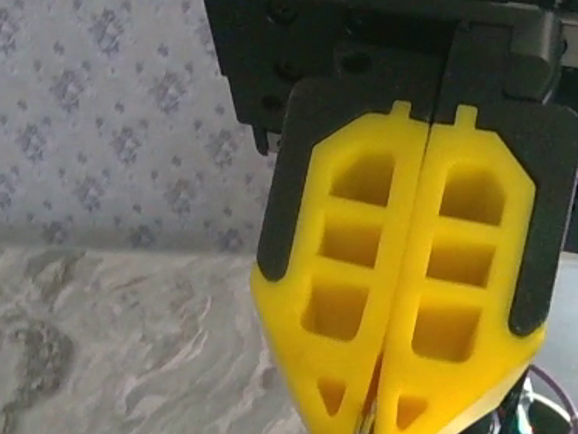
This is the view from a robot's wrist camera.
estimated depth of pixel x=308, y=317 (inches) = 4.1
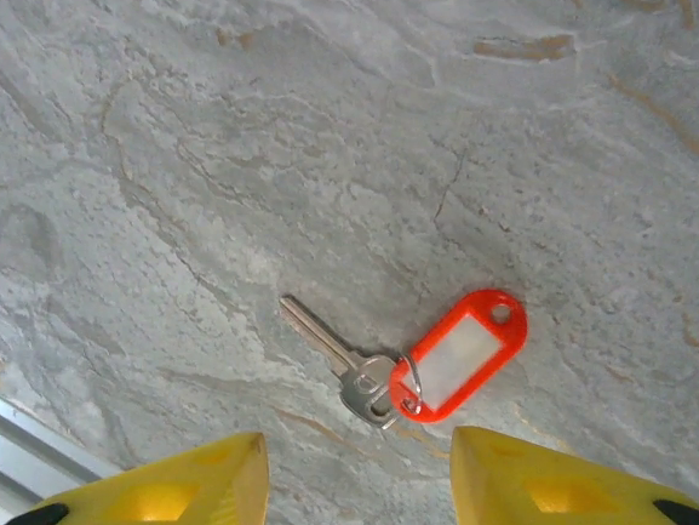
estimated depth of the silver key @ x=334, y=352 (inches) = 6.0
